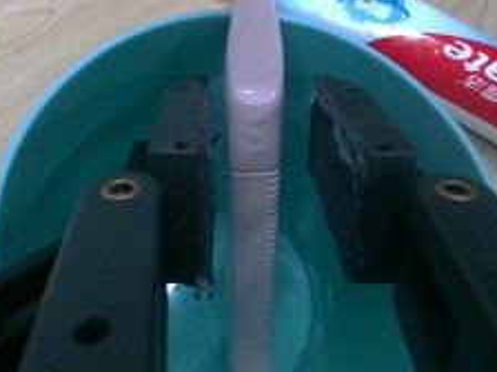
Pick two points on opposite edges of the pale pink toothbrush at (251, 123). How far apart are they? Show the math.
Physical span ≈ 1.0 cm
Opposite edges: (227, 123), (280, 123)
Span in pixels = 280 − 227 = 53 px
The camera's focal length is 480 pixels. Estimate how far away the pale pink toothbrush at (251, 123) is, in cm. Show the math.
Distance from the camera = focal length × physical span ÷ span in pixels = 480 × 1.0 ÷ 53 = 9.1 cm
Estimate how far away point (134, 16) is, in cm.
22.7
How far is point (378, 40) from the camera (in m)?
0.208
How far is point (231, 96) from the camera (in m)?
0.089
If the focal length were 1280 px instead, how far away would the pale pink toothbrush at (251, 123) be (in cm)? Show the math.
Distance from the camera = focal length × physical span ÷ span in pixels = 1280 × 1.0 ÷ 53 = 24.2 cm
